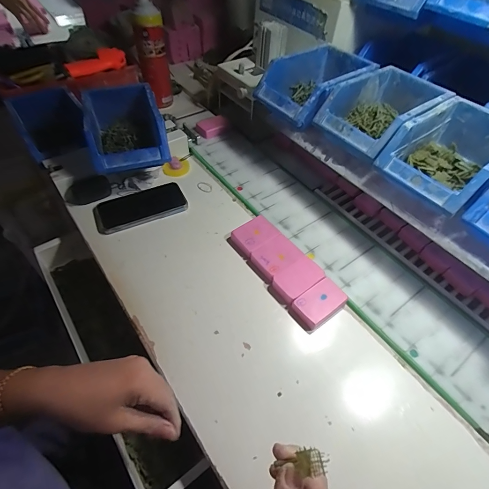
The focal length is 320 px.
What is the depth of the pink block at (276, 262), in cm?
49.3
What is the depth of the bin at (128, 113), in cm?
56.4
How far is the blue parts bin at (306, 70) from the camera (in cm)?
55.1
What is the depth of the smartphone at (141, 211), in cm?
55.5
